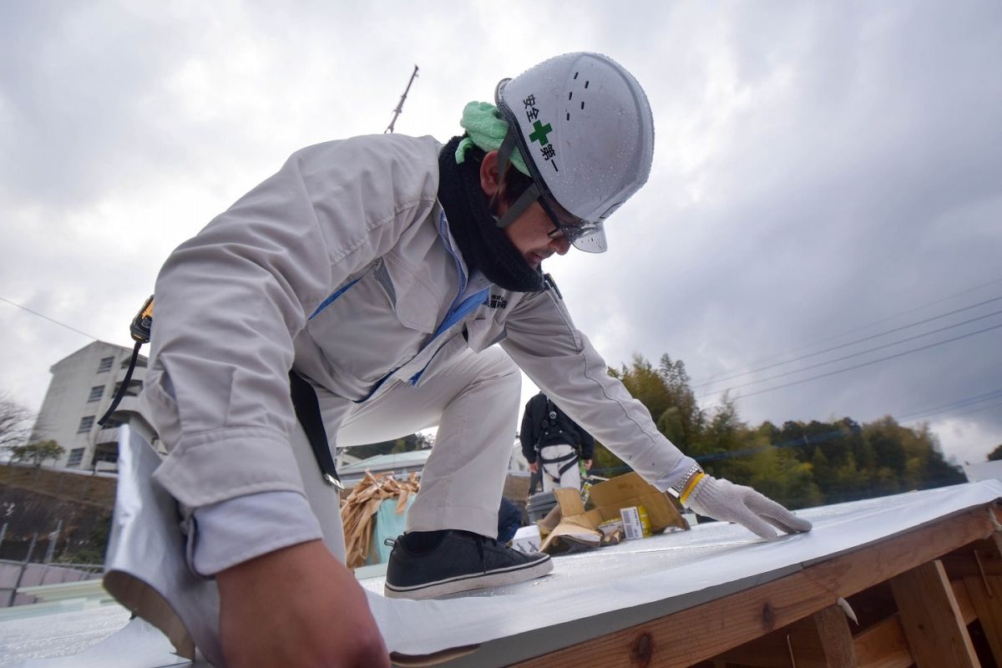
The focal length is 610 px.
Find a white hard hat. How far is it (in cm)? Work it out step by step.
Location: (578, 141)
Edges: (566, 55), (592, 251)
Apparent span = sqrt((592 - 566)**2 + (251 - 55)**2) = 198 px
Real span ~ 29.2 cm
Depth = focal length * real span / apparent span = 610 * 29.2 / 198 = 90.0 cm
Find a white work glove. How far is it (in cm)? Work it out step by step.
Location: (742, 508)
Edges: (692, 491), (810, 530)
Apparent span = sqrt((810 - 692)**2 + (530 - 491)**2) = 124 px
Real span ~ 22.8 cm
Depth = focal length * real span / apparent span = 610 * 22.8 / 124 = 112.2 cm
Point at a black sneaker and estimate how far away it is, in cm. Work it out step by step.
Location: (459, 566)
Edges: (387, 572), (549, 560)
Apparent span = sqrt((549 - 387)**2 + (572 - 560)**2) = 162 px
Real span ~ 25.6 cm
Depth = focal length * real span / apparent span = 610 * 25.6 / 162 = 96.4 cm
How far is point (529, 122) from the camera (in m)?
0.90
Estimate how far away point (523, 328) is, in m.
1.24
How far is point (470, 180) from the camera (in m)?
0.88
